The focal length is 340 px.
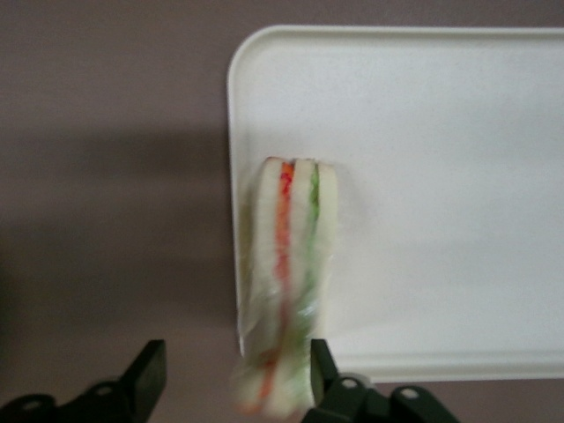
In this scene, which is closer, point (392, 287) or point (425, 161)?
point (425, 161)

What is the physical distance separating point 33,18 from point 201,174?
0.457 feet

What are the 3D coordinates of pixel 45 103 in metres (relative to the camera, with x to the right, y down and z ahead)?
(-0.161, -0.076, 0.229)

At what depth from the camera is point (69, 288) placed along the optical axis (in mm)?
268

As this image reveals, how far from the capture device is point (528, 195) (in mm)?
259

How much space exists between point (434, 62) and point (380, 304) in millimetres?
185

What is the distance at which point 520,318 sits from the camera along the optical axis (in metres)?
0.289

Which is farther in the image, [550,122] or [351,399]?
[550,122]

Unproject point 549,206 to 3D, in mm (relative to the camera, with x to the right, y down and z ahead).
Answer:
(204, -7, 262)

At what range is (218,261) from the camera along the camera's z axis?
0.873 ft

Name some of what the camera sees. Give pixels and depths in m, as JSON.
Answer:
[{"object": "sandwich", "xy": [292, 264], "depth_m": 0.199}, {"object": "cream tray", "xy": [441, 176], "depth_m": 0.252}]

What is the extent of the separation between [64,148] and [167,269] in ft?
0.370

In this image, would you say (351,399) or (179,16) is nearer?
(351,399)

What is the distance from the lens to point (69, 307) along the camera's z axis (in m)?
0.273

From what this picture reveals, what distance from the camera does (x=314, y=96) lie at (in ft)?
0.765

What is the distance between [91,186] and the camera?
246 mm

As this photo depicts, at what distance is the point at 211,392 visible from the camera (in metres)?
0.301

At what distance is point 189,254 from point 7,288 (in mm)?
147
